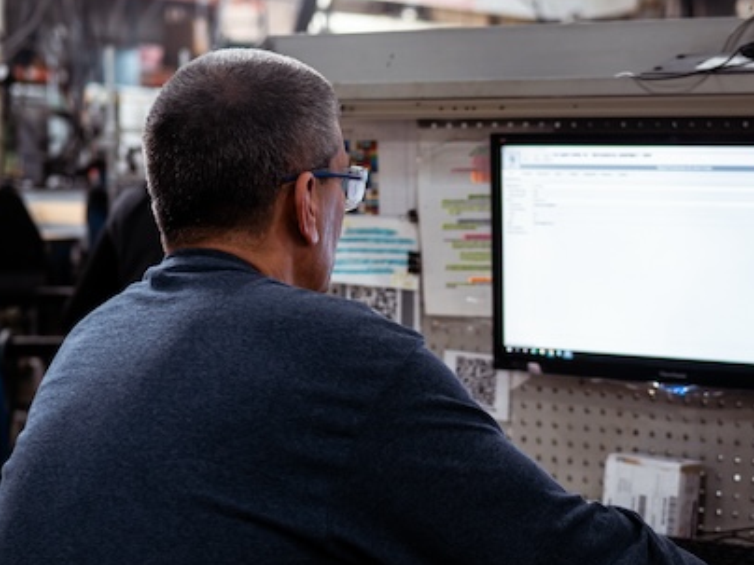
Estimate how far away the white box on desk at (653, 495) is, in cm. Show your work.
Edges: (602, 494), (703, 494)
Actual size ≈ 14.9 cm
Size in pixels = 703 - 602 = 101 px
Focal length ≈ 1390 px
Depth = focal length · actual size / size in pixels = 1390 · 14.9 / 101 = 205.1 cm
